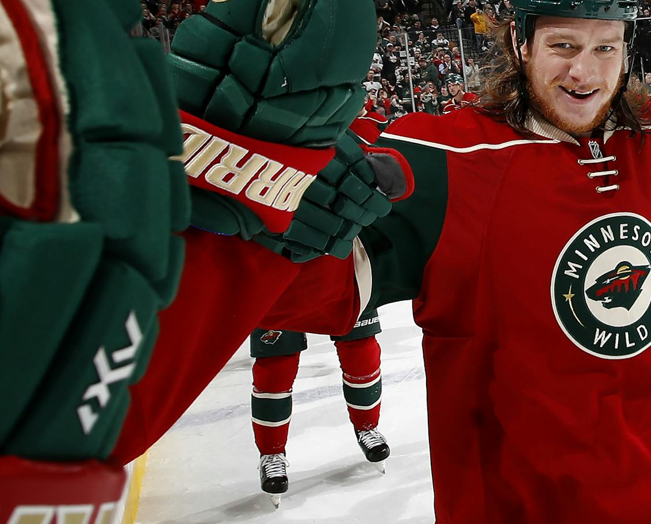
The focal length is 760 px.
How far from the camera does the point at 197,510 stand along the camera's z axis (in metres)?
2.62

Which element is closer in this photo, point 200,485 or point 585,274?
point 585,274

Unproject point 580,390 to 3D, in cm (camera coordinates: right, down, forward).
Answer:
(38, 19, 114)

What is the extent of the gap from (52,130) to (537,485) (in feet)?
3.31

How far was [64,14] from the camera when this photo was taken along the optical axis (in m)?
0.32

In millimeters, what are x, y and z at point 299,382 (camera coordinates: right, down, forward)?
(-121, 573, 3644)

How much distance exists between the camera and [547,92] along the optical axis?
122 centimetres

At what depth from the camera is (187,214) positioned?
0.39m

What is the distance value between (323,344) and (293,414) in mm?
857

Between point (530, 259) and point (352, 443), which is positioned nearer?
point (530, 259)

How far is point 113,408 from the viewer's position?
0.34 meters

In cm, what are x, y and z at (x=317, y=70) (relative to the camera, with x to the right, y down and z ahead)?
(-1, -15, 58)

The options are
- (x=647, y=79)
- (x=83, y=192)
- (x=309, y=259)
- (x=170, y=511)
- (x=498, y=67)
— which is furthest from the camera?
(x=647, y=79)

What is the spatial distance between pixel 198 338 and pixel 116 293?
0.92 ft

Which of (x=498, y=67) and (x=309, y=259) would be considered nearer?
(x=309, y=259)

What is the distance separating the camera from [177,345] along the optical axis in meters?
0.58

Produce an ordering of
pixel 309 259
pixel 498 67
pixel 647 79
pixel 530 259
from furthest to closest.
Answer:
pixel 647 79
pixel 498 67
pixel 530 259
pixel 309 259

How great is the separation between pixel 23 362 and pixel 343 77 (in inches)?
14.9

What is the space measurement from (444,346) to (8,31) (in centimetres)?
99

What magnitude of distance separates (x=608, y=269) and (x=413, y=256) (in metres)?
0.30

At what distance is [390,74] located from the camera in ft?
34.0

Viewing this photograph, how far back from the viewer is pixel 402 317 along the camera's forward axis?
14.4ft

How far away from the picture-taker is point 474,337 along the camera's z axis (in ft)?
3.83
